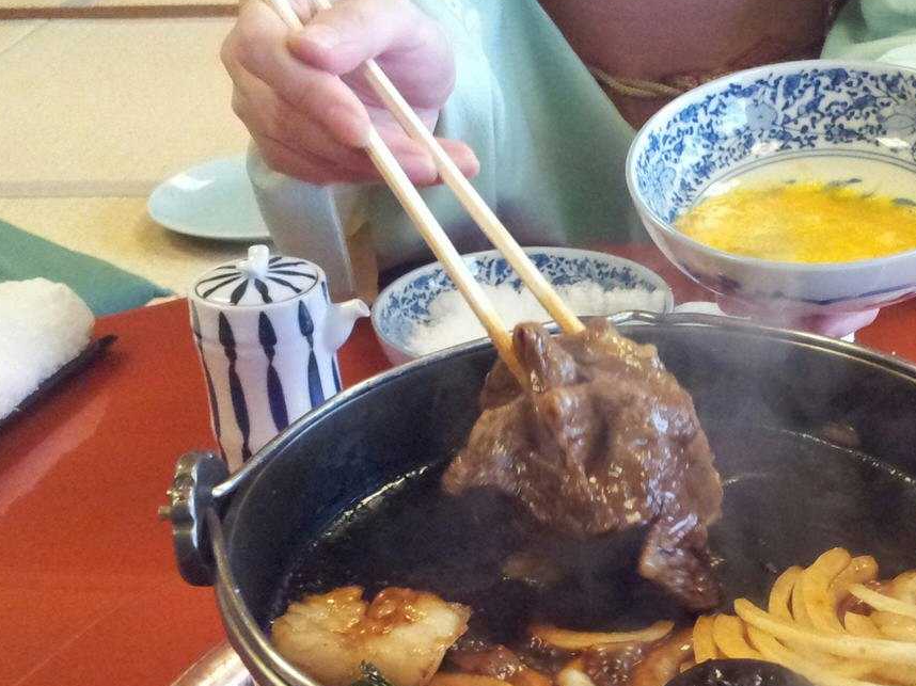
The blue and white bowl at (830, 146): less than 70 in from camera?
Yep
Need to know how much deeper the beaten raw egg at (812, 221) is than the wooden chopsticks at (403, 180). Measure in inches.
3.7 in
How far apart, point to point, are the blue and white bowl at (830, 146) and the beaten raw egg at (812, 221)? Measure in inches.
2.3 in
